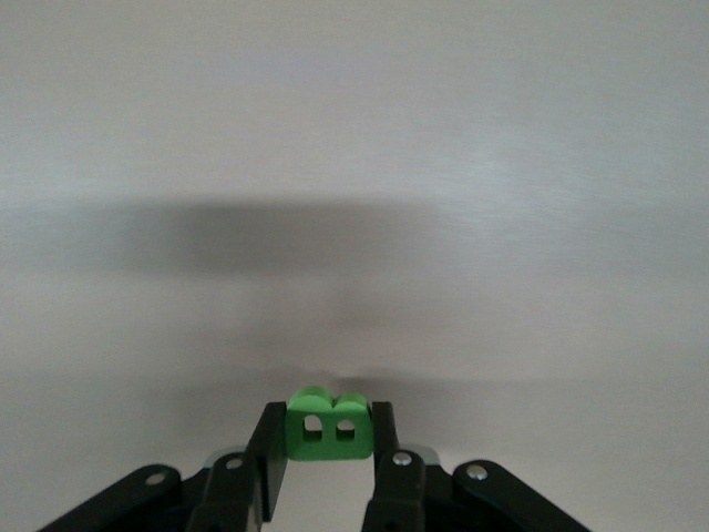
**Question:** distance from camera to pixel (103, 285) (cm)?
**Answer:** Roughly 17.6 cm

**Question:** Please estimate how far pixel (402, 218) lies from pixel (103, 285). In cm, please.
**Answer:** Roughly 12.6 cm

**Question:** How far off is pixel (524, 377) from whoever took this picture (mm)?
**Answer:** Roughly 177 mm

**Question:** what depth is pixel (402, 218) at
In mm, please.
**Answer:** Roughly 171 mm

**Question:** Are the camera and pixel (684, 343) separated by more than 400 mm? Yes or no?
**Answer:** No

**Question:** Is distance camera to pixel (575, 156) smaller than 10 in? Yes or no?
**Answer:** Yes

